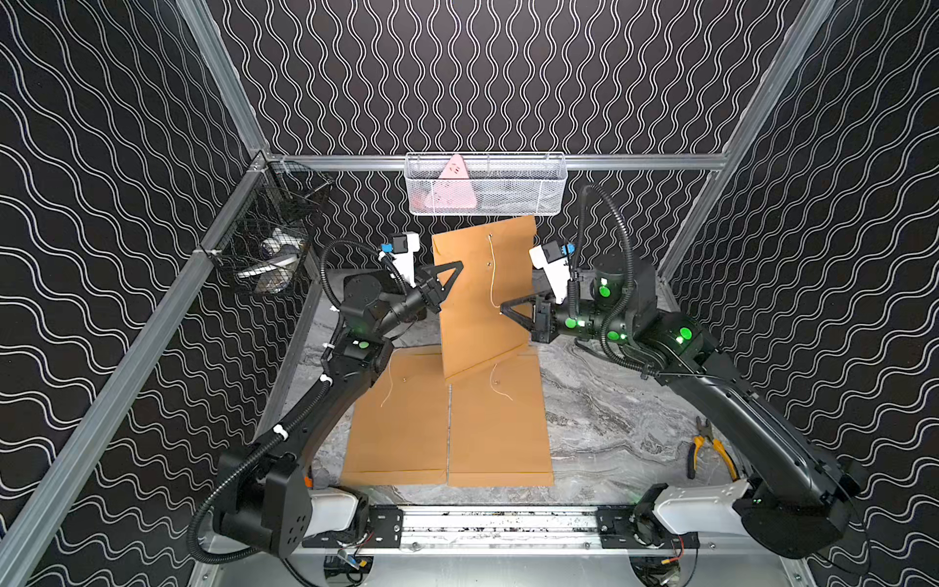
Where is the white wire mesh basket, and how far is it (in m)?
(539, 184), 0.863 m
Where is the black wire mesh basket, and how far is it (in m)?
(262, 246), 0.852 m
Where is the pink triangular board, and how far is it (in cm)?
(453, 189), 88.0 cm
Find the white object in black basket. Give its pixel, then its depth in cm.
(280, 251), 88.4 cm
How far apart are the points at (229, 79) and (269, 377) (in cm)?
70.8
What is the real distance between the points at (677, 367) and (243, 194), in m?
0.926
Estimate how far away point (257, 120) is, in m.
0.878
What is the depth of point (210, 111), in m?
0.767
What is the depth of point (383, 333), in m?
0.629
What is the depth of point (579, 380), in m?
0.980
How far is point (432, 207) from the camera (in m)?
0.916
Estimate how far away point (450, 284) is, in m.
0.675
